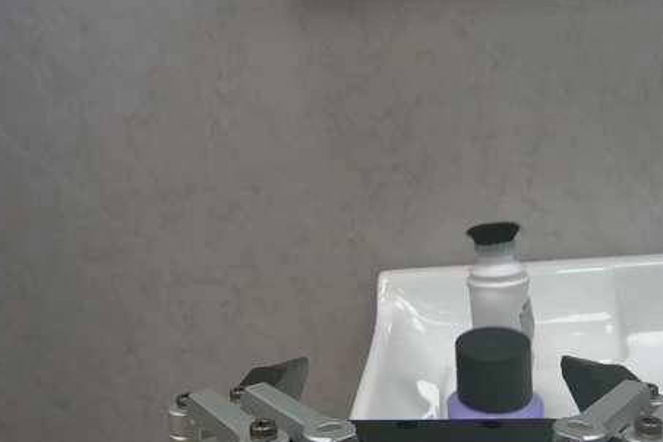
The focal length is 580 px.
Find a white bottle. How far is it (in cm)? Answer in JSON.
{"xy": [499, 299], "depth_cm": 35.5}
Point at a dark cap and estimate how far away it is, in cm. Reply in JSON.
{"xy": [489, 233], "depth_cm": 35.9}
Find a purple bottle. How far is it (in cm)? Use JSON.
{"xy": [493, 354], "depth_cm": 24.9}
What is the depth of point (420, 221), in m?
0.55
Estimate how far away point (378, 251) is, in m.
0.55
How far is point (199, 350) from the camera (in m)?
0.59
